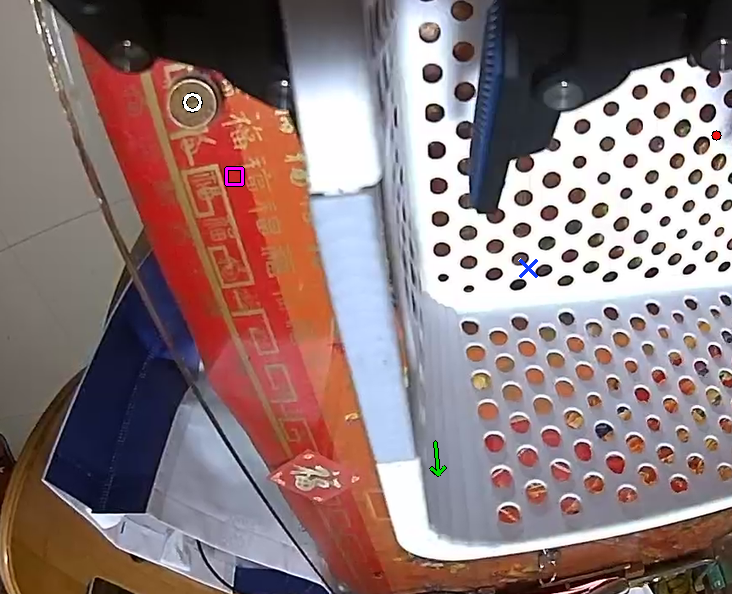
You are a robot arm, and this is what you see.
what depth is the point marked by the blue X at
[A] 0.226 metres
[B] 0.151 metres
[A] 0.226 metres
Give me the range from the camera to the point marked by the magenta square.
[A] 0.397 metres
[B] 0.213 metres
[B] 0.213 metres
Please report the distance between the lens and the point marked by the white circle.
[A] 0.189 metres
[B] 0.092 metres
[A] 0.189 metres
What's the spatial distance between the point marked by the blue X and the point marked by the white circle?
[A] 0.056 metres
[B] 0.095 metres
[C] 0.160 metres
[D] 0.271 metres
[C] 0.160 metres
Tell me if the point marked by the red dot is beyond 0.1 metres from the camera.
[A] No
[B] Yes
[B] Yes
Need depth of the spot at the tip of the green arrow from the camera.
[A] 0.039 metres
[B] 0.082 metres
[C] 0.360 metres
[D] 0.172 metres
[D] 0.172 metres
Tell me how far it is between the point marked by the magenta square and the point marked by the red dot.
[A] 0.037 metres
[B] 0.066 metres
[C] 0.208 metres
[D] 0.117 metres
[C] 0.208 metres
